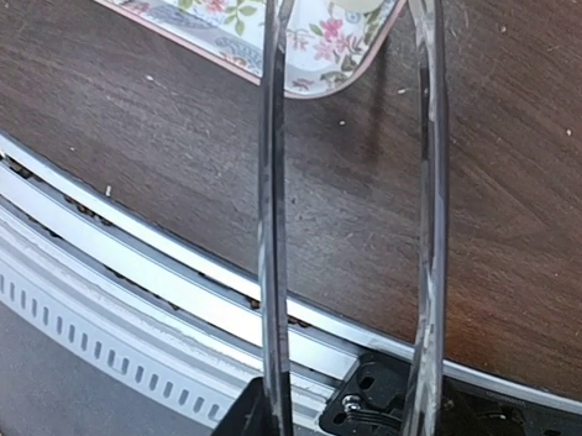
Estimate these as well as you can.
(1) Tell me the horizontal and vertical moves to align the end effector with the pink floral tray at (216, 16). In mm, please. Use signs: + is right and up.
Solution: (-60, 80)
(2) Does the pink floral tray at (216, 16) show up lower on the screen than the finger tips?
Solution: no
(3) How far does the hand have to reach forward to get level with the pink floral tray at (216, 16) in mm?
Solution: 131
